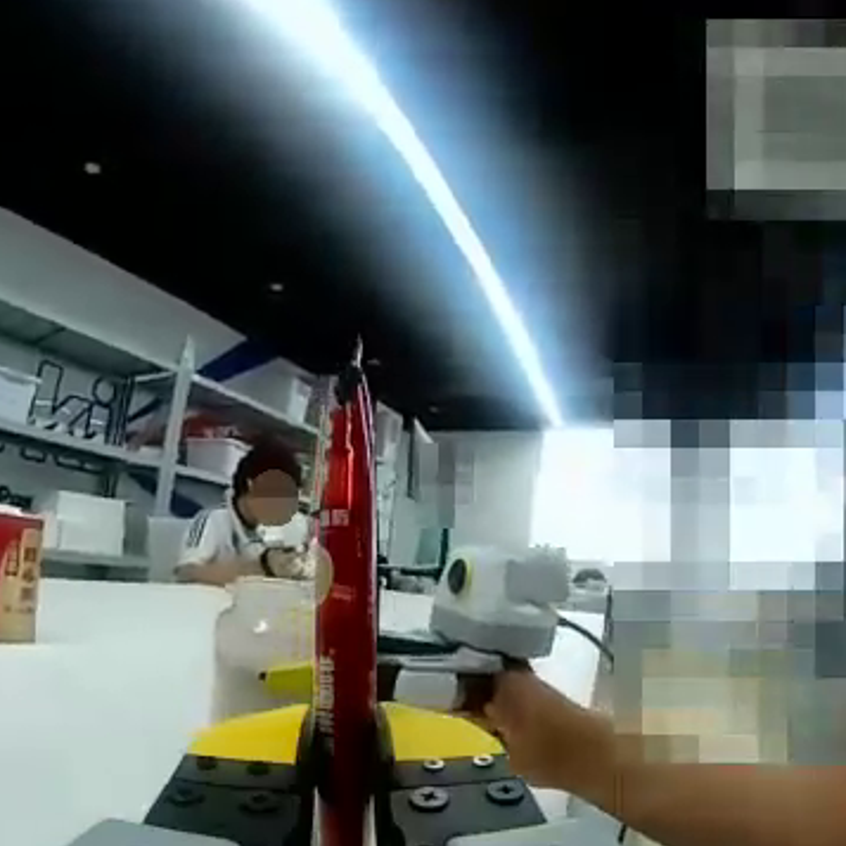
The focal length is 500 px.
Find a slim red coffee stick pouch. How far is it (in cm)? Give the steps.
Location: (344, 614)
Endpoints: (316, 633), (375, 633)
Size in pixels = 375 - 316 = 59 px
Real size ≈ 1.2 cm
Distance from the camera = focal length * real size / size in pixels = 500 * 1.2 / 59 = 10.2 cm
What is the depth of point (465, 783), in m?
0.075
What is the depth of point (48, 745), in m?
0.300
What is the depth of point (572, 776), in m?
0.246
